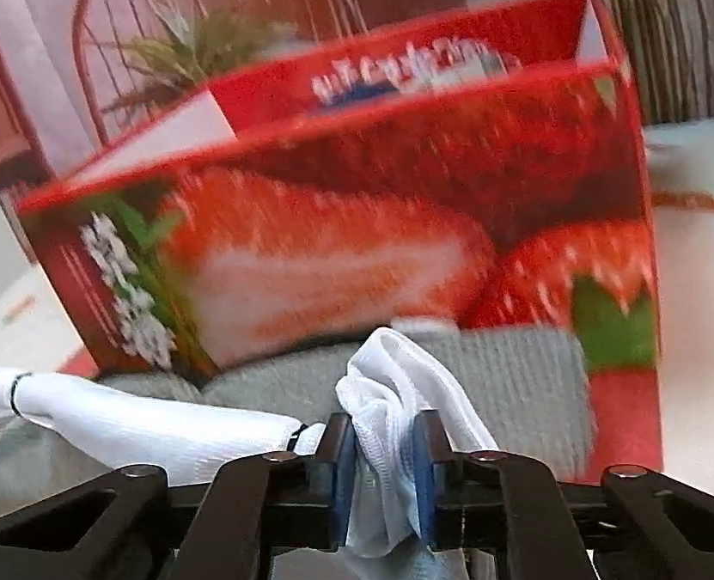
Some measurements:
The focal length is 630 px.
How far does the grey knit cloth at 517,381 lie from the point of view of this shot, in cm?
20.7
Please determine how far apart the spot at 533,536 and the grey knit cloth at 517,381 are. (in cm)
13.9
which one closer to camera, the spot at 184,289 or the spot at 448,11?
spot at 184,289
